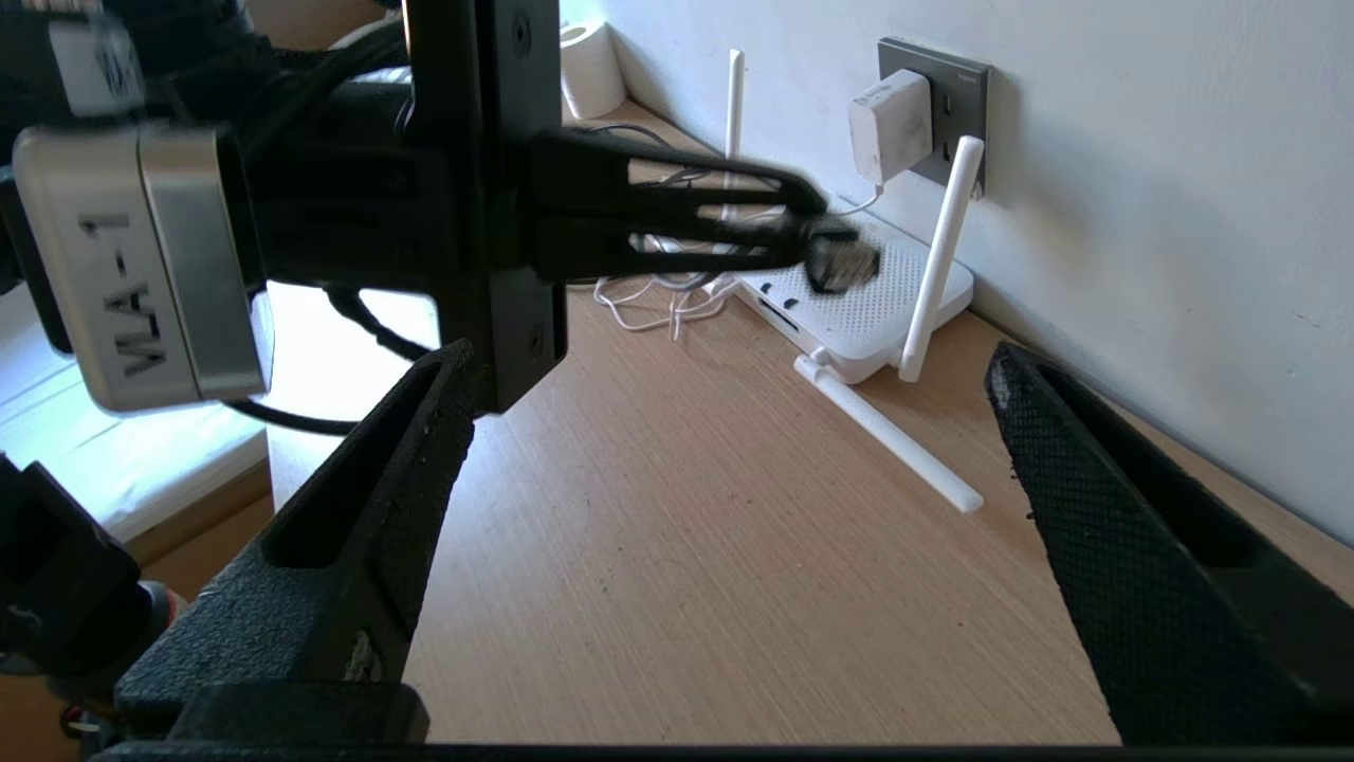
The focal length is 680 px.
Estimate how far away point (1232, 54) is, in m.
0.266
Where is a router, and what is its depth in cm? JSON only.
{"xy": [868, 307], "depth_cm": 49.6}
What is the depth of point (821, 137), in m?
0.568
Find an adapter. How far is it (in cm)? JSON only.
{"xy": [889, 125], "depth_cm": 42.9}
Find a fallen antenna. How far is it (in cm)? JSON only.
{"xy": [889, 434], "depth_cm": 43.6}
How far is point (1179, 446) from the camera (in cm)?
40.0
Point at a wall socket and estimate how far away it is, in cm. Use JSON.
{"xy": [956, 112], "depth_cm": 41.5}
